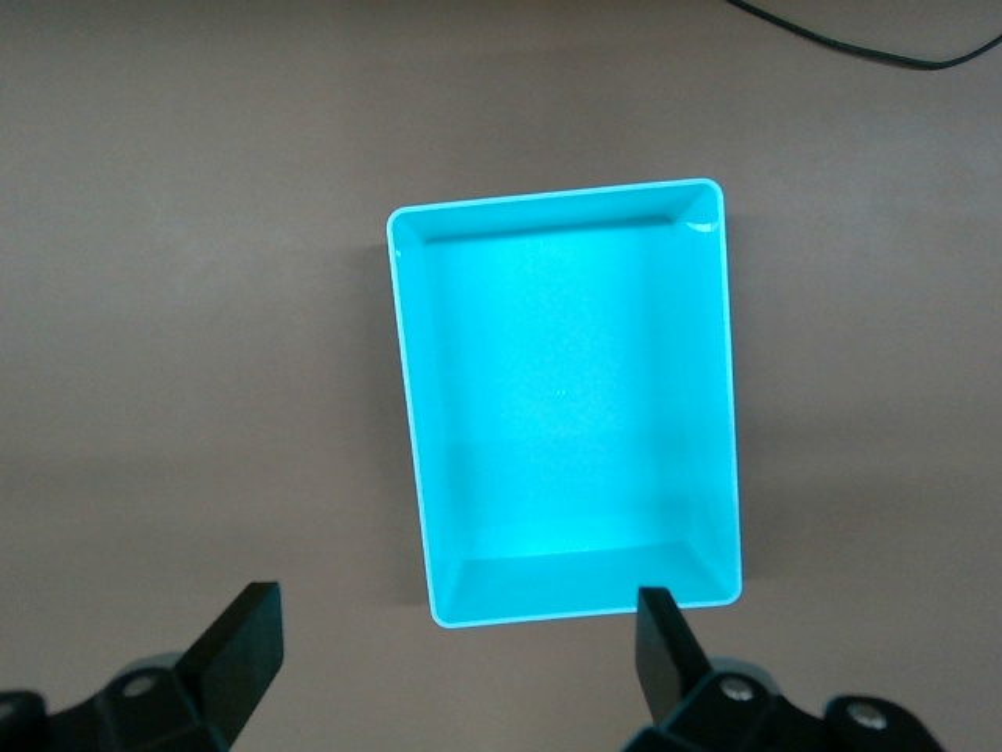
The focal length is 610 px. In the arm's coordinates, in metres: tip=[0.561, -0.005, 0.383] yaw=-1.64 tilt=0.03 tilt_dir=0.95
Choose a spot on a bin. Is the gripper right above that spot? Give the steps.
Bin: at (567, 406)
Spot straight below the gripper: (499, 410)
Gap right in the picture ≈ 0.056 m
Gap up in the picture ≈ 0.004 m
Picture right, in the arm's axes = (cos(yaw), sin(yaw)) = (cos(-1.64), sin(-1.64)) = (-0.069, -0.998)
Picture up, in the arm's axes = (-sin(yaw), cos(yaw)) = (0.998, -0.069)
Move = gap right × picture right + gap up × picture up = 0.056 × (-0.069, -0.998) + 0.004 × (0.998, -0.069) = (0.000, -0.056) m
New position = tip + move = (0.561, -0.005) + (0.000, -0.056) = (0.561, -0.061) m
Distance to move = √(0.000² + (-0.056)²) = 0.056 m
Lined up (within 0.02 m)? 0.056 ≥ 0.02, so no
